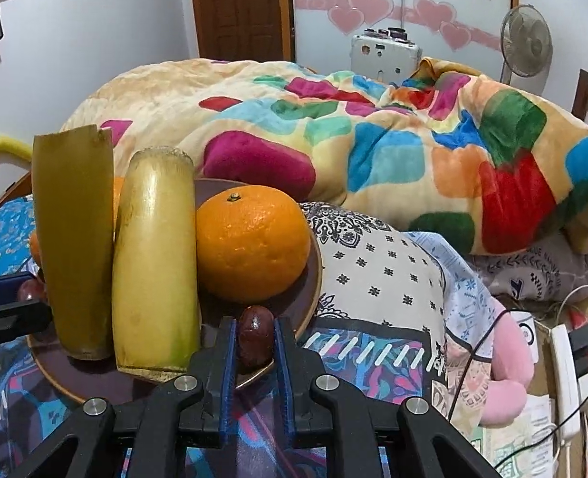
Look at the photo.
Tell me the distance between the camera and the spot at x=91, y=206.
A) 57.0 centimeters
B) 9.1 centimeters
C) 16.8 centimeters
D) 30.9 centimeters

B

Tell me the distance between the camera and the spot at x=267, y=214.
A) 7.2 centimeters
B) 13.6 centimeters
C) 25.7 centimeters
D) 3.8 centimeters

B

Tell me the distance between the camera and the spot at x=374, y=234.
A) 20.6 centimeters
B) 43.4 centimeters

A

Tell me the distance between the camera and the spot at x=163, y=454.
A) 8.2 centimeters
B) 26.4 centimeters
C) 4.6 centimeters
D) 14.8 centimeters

C

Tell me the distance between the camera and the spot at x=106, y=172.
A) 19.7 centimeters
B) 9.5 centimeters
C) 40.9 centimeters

B

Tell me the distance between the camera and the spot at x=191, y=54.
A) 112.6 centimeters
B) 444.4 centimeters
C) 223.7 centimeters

C

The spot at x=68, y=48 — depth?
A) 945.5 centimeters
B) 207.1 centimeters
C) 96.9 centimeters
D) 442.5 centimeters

C

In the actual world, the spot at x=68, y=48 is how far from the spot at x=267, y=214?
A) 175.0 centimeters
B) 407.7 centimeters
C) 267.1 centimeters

A

